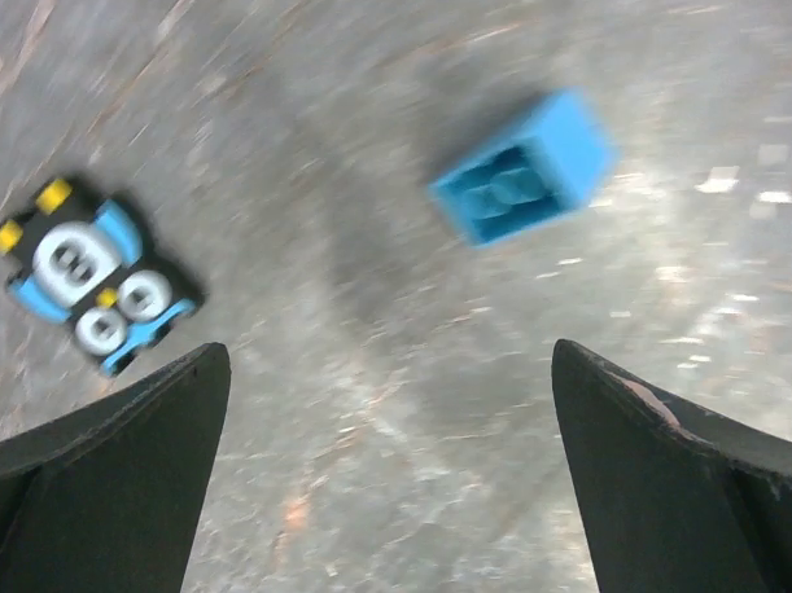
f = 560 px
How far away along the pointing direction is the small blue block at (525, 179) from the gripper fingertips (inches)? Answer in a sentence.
Looking down the gripper's axis, the fingertips are behind the small blue block at (525, 179) by 3 in.
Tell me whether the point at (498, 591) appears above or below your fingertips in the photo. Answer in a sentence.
The point at (498, 591) appears below the fingertips in the photo.
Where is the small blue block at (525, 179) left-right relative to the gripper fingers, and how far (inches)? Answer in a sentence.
Seen from the wrist camera, the small blue block at (525, 179) is offset from the fingertips by 2 in right.
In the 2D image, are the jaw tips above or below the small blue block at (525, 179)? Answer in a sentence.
The jaw tips appear below the small blue block at (525, 179) in the 2D image.
